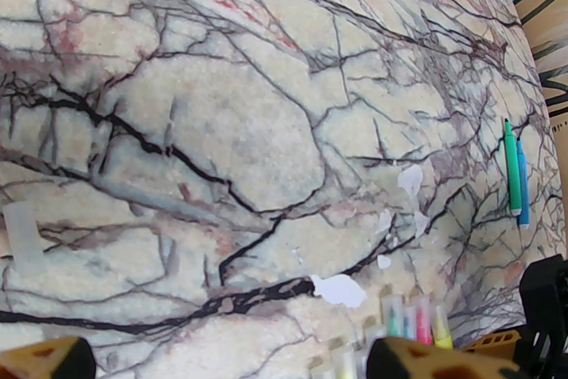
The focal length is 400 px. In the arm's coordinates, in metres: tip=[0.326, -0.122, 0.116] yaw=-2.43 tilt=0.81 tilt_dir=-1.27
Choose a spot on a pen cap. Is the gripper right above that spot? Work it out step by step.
Pen cap: at (323, 376)
Where the gripper would land: (129, 304)
Error right in the picture ≈ 0.120 m
Error up in the picture ≈ -0.055 m
Picture right, in the arm's axes = (cos(yaw), sin(yaw)) = (cos(-2.43), sin(-2.43)) = (-0.757, -0.653)
Picture up, in the arm's axes = (-sin(yaw), cos(yaw)) = (0.653, -0.757)
Move = error right × picture right + error up × picture up = 0.120 × (-0.757, -0.653) + (-0.055) × (0.653, -0.757) = (-0.127, -0.037) m
Target = tip + move = (0.326, -0.122) + (-0.127, -0.037) = (0.199, -0.159) m
Distance to move = √((-0.127)² + (-0.037)²) = 0.132 m
Lined up (within 0.02 m)? 0.132 ≥ 0.02, so no
